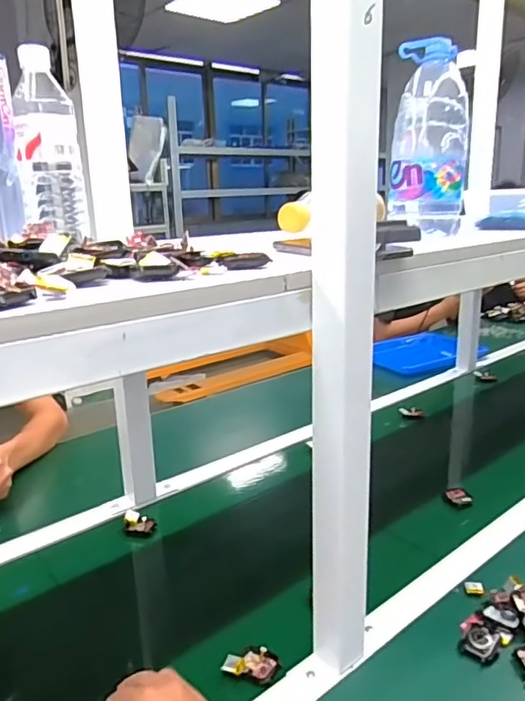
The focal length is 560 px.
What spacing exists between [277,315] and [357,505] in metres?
0.203

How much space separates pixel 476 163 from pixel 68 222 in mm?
997

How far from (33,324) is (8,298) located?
2.2 centimetres

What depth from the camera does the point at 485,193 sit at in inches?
51.03

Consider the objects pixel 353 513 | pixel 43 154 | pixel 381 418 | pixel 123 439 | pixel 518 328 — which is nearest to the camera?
pixel 353 513

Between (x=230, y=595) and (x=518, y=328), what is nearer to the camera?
(x=230, y=595)

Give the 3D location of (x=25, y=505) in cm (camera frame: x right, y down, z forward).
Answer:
(-43.2, 28.1, 101.6)

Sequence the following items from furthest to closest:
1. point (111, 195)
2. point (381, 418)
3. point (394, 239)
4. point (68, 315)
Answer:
point (381, 418) > point (111, 195) > point (394, 239) > point (68, 315)

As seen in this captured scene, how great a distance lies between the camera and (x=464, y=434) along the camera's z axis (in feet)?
4.694

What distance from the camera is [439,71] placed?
0.700 m

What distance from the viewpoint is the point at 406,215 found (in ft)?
2.294

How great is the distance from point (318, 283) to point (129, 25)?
2214 millimetres

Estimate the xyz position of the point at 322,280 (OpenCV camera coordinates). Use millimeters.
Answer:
(52, -60, 481)

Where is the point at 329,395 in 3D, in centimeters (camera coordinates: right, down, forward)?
(6.0, 4.0, 49.8)

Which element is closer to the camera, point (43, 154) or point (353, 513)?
point (353, 513)

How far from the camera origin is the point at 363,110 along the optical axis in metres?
0.428

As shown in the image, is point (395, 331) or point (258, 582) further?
point (395, 331)

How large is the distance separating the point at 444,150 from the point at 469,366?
764 mm

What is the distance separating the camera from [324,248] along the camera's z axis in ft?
1.551

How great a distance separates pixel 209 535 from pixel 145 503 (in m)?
0.135

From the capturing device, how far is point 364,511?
542 mm

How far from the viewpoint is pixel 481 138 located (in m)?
1.256

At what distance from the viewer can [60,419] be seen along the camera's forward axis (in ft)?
3.632
